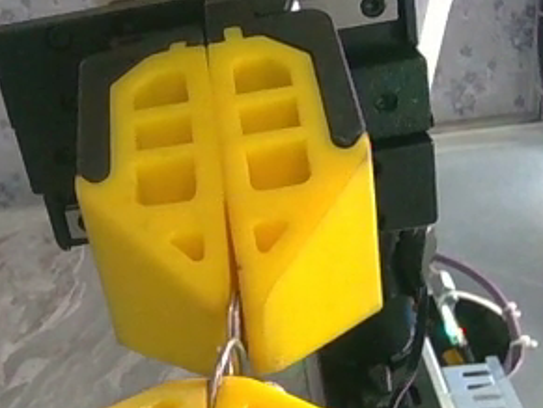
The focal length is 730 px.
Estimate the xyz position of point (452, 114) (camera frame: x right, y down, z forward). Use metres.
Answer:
(0.191, -0.096, 0.798)

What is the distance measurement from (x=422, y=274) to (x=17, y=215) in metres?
0.433

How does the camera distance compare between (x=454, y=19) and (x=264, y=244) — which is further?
(x=454, y=19)

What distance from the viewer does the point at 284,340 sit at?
4.43 inches

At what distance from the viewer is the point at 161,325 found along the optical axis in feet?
0.391

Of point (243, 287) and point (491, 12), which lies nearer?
point (243, 287)

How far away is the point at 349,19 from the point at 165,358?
9.5cm

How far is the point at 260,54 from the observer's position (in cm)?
14.0

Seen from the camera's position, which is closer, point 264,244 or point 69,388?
point 264,244

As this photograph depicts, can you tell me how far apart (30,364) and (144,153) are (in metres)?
0.463

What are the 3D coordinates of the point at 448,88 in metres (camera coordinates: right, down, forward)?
(0.184, -0.122, 0.781)

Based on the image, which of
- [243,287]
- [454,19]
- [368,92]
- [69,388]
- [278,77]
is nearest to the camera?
[243,287]

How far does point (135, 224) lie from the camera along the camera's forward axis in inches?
4.57

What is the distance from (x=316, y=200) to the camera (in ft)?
0.384

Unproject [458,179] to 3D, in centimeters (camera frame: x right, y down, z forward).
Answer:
(17.3, -2.4, 70.8)

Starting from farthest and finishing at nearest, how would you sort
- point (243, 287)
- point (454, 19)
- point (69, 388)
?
1. point (454, 19)
2. point (69, 388)
3. point (243, 287)

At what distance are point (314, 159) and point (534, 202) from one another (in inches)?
23.22

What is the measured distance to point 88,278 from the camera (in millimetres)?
625

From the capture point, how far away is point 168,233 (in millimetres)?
114

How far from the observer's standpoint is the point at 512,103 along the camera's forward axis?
79.7 centimetres

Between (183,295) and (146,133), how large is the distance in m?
0.035

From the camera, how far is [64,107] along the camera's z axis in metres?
0.168

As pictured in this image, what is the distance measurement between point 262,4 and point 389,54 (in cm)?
4.1
